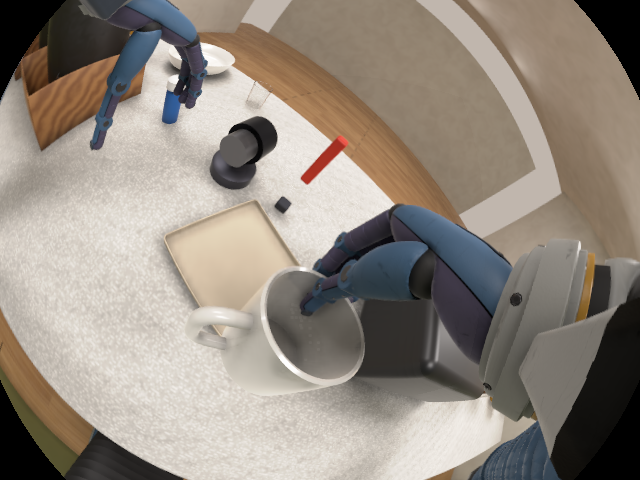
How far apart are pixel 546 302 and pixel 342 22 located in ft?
21.402

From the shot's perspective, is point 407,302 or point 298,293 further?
point 407,302

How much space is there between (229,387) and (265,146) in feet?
1.491

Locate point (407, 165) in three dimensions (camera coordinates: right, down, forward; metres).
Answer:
(1.969, -1.676, 4.256)

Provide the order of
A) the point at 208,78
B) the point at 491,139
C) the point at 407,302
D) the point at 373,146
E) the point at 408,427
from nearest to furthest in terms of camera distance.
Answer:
1. the point at 407,302
2. the point at 408,427
3. the point at 208,78
4. the point at 373,146
5. the point at 491,139

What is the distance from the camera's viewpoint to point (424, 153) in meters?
5.216

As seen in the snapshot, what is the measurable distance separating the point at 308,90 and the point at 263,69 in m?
0.863

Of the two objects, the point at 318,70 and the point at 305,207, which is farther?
the point at 318,70

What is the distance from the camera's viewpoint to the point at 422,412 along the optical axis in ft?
1.591

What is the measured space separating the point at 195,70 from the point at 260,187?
34.1 centimetres

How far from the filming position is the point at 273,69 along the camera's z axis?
8.702ft

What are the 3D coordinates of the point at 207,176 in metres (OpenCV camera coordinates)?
(-0.251, -0.141, 0.408)

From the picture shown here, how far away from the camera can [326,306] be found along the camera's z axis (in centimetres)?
18.0

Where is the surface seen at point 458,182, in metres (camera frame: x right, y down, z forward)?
(4.257, -1.767, 5.336)

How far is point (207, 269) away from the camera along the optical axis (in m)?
0.333

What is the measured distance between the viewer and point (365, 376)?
0.357 meters

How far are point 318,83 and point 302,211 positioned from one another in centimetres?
427.9

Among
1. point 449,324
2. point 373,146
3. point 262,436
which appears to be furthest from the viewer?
point 373,146

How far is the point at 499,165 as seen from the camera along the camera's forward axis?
435.9 centimetres

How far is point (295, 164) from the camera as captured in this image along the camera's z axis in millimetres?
606

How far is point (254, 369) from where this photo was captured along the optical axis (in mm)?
113

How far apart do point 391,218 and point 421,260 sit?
0.048m

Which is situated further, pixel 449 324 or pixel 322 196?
pixel 322 196
